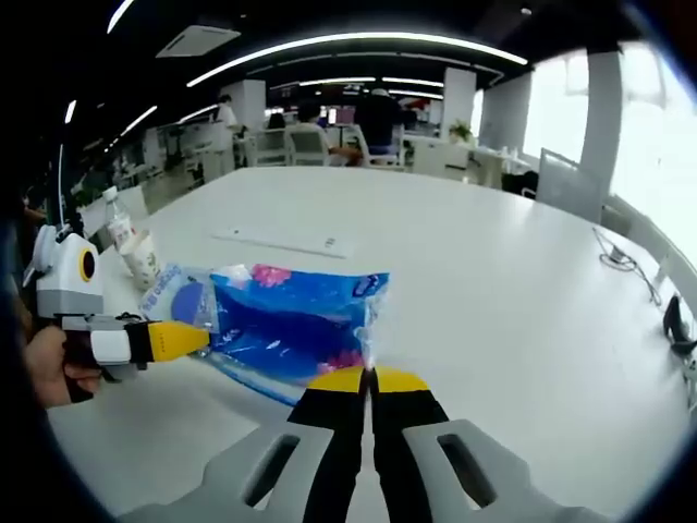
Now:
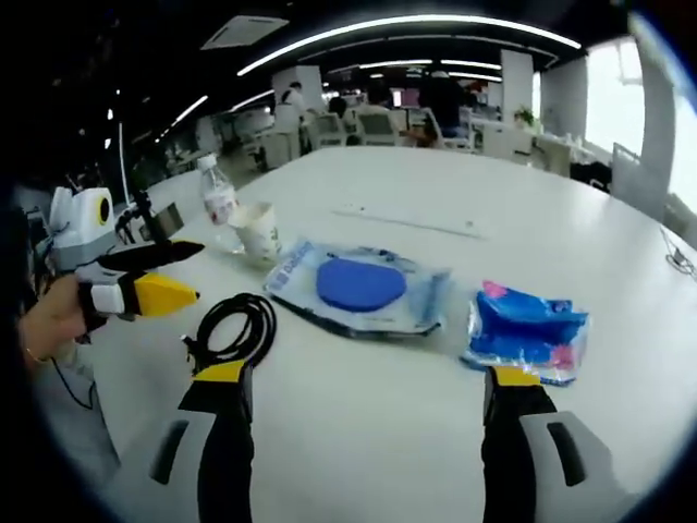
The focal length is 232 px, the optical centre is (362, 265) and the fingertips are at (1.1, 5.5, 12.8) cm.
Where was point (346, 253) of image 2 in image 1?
[204, 276]
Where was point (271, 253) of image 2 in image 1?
[150, 277]
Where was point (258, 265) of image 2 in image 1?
[141, 287]
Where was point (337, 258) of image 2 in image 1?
[194, 281]
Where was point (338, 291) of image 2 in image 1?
[184, 311]
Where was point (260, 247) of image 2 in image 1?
[141, 272]
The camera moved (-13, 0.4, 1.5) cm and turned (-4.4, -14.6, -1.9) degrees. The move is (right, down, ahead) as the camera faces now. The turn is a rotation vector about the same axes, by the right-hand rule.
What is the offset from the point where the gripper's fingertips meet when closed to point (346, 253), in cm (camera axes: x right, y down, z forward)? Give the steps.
Match in image 1: (204, 276)
Lens distortion: too large to triangulate
Depth: about 31.2 cm
Right of the camera = (x - centre x) * depth / focal length = (346 - 362) * 31.2 / 232 = -2.2 cm
Down from the camera = (y - centre y) * depth / focal length = (253 - 265) * 31.2 / 232 = -1.6 cm
Offset = (right, down, depth) - fingertips = (-2.2, -1.6, 31.2) - (1.1, 5.5, 12.8) = (-3.3, -7.1, 18.4) cm
Between the fingers? no
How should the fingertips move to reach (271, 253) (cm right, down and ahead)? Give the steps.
Match in image 1: (150, 277)
Lens distortion: too large to triangulate
Depth: about 31.1 cm
Right of the camera: about -12.9 cm
Down from the camera: about -1.7 cm
Offset = (right, down, depth) - fingertips = (-12.9, -1.7, 31.1) - (1.1, 5.5, 12.8) = (-14.0, -7.2, 18.3) cm
Between the fingers? no
